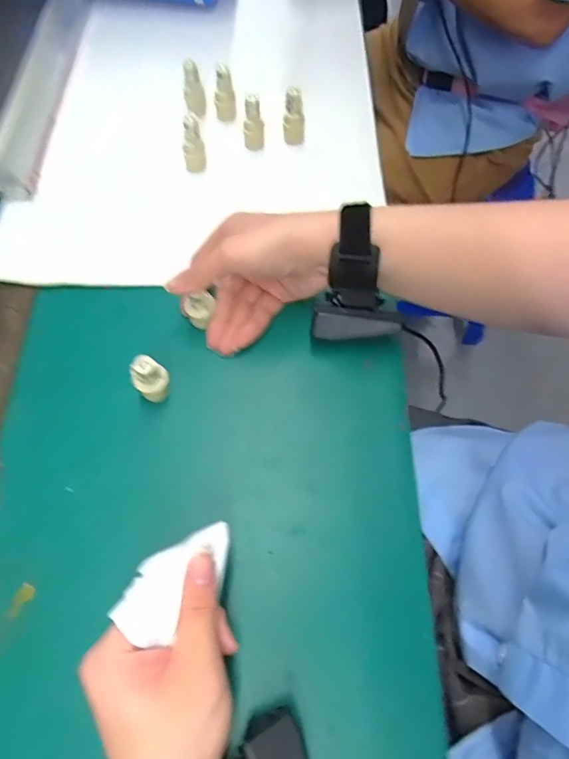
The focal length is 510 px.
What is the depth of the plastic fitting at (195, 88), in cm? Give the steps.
Edge pixels: (189, 59), (199, 118)
True size ≈ 5.9 cm
Apparent size = √((199 − 189)² + (118 − 59)²) = 60 px
Distance = focal length × true size ÷ apparent size = 510 × 5.9 ÷ 60 = 50.1 cm
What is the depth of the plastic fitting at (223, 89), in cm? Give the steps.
Edge pixels: (221, 64), (227, 122)
True size ≈ 5.8 cm
Apparent size = √((227 − 221)² + (122 − 64)²) = 58 px
Distance = focal length × true size ÷ apparent size = 510 × 5.8 ÷ 58 = 51.0 cm
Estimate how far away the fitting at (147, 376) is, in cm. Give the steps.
Edge pixels: (149, 356), (149, 402)
True size ≈ 3.3 cm
Apparent size = 402 − 356 = 46 px
Distance = focal length × true size ÷ apparent size = 510 × 3.3 ÷ 46 = 36.6 cm
